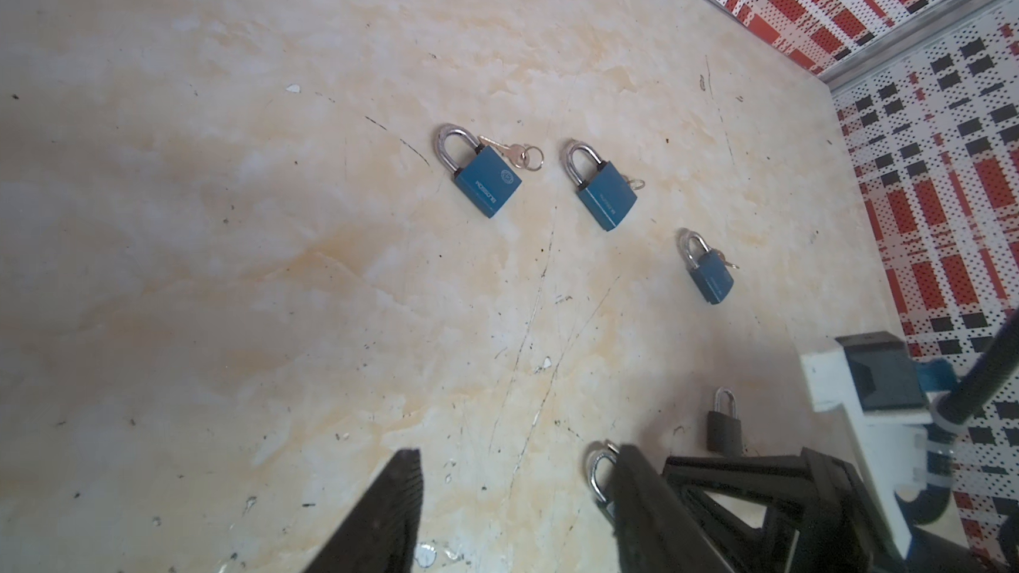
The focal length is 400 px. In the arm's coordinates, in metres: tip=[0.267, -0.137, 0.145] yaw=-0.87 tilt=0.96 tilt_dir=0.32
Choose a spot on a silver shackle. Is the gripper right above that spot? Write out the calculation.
Silver shackle: at (447, 130)
Where the gripper would land: (388, 448)
Error right in the image ≈ 0.016 m
Error up in the image ≈ 0.183 m
Image right, in the arm's axes = (cos(yaw), sin(yaw)) = (cos(-0.87), sin(-0.87)) = (0.645, -0.764)
Image up, in the arm's axes = (-sin(yaw), cos(yaw)) = (0.764, 0.645)
Move = error right × image right + error up × image up = 0.016 × (0.645, -0.764) + 0.183 × (0.764, 0.645) = (0.150, 0.106) m
Goal = tip + move = (0.267, -0.137) + (0.150, 0.106) = (0.417, -0.031) m
Distance to move = √(0.150² + 0.106²) = 0.184 m
Lined up (within 0.02 m)? 0.184 ≥ 0.02, so no
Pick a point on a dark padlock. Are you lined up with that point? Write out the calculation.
Dark padlock: at (725, 429)
Where the gripper would land: (388, 448)
Error right in the image ≈ 0.262 m
Error up in the image ≈ 0.005 m
Image right, in the arm's axes = (cos(yaw), sin(yaw)) = (cos(-0.87), sin(-0.87)) = (0.645, -0.764)
Image up, in the arm's axes = (-sin(yaw), cos(yaw)) = (0.764, 0.645)
Move = error right × image right + error up × image up = 0.262 × (0.645, -0.764) + 0.005 × (0.764, 0.645) = (0.173, -0.197) m
Goal = tip + move = (0.267, -0.137) + (0.173, -0.197) = (0.440, -0.334) m
Distance to move = √(0.173² + (-0.197)²) = 0.262 m
Lined up (within 0.02 m)? 0.262 ≥ 0.02, so no
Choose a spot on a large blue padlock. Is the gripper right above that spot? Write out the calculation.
Large blue padlock: at (709, 272)
Where the gripper would land: (388, 448)
Error right in the image ≈ 0.267 m
Error up in the image ≈ 0.128 m
Image right, in the arm's axes = (cos(yaw), sin(yaw)) = (cos(-0.87), sin(-0.87)) = (0.645, -0.764)
Image up, in the arm's axes = (-sin(yaw), cos(yaw)) = (0.764, 0.645)
Move = error right × image right + error up × image up = 0.267 × (0.645, -0.764) + 0.128 × (0.764, 0.645) = (0.270, -0.121) m
Goal = tip + move = (0.267, -0.137) + (0.270, -0.121) = (0.537, -0.258) m
Distance to move = √(0.270² + (-0.121)²) = 0.296 m
Lined up (within 0.02 m)? 0.296 ≥ 0.02, so no
